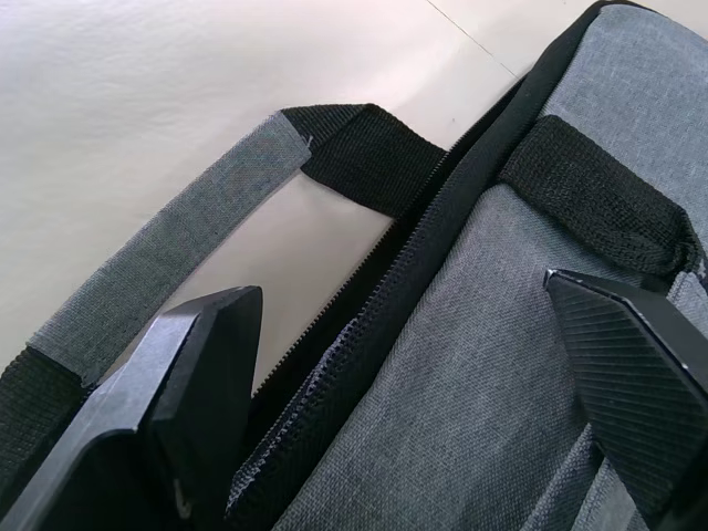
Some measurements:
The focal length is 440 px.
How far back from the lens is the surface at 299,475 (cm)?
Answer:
8.0cm from the camera.
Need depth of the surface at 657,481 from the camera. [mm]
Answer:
66mm or so.
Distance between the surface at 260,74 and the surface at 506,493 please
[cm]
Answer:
roughly 16.7cm
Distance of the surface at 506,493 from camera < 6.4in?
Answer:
Yep.
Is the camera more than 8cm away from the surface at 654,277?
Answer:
Yep.
